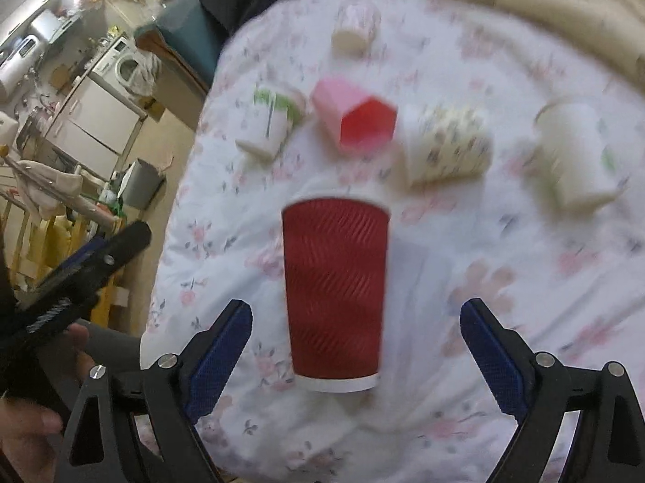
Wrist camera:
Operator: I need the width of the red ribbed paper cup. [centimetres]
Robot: 6.8
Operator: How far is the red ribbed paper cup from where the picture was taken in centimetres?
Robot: 17.0
